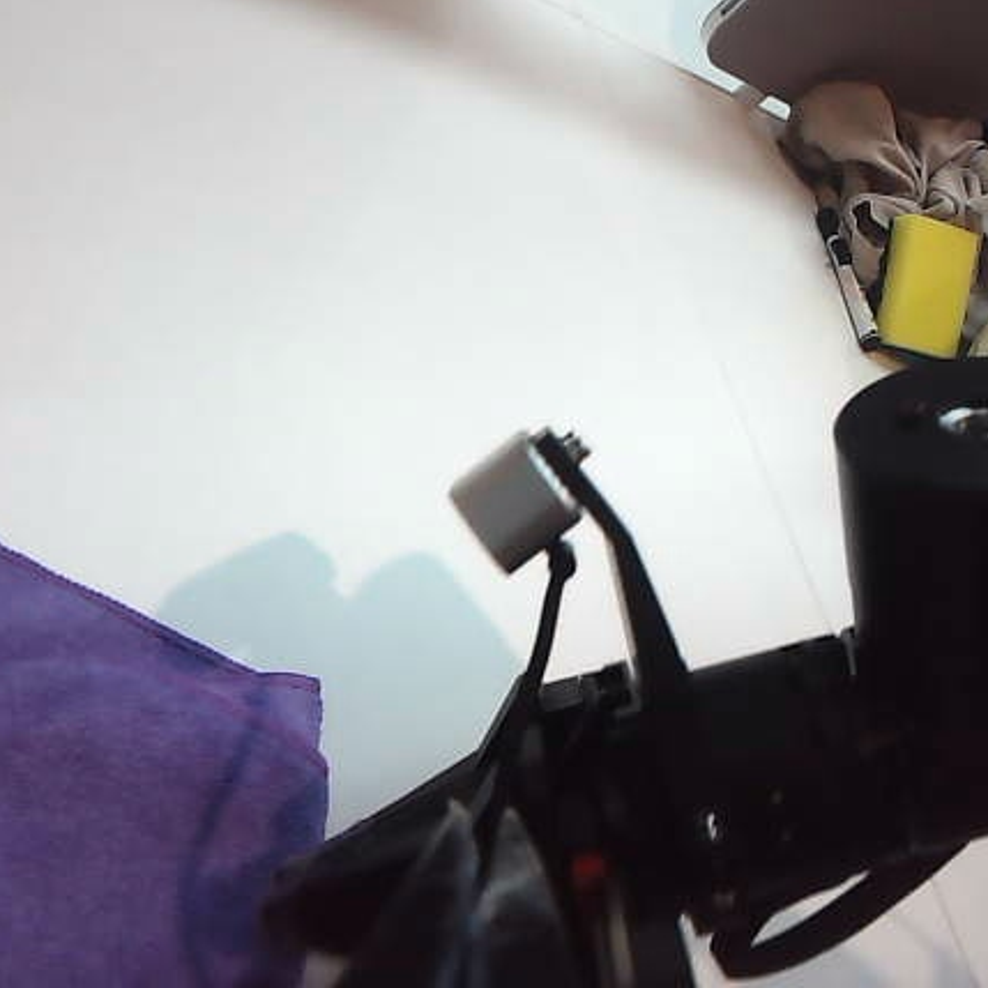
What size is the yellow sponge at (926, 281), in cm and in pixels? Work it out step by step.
True size ≈ 10.2 cm
Endpoints: (913, 348), (938, 222)
Apparent size = √((938 − 913)² + (348 − 222)²) = 128 px
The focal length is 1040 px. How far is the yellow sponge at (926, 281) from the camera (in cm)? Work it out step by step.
Distance = focal length × true size ÷ apparent size = 1040 × 10.2 ÷ 128 = 82.9 cm
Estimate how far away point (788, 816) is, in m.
0.241
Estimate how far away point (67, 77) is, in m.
0.412
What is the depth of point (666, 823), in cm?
24.0
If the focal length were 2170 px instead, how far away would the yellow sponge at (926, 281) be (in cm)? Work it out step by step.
Distance = focal length × true size ÷ apparent size = 2170 × 10.2 ÷ 128 = 172.9 cm
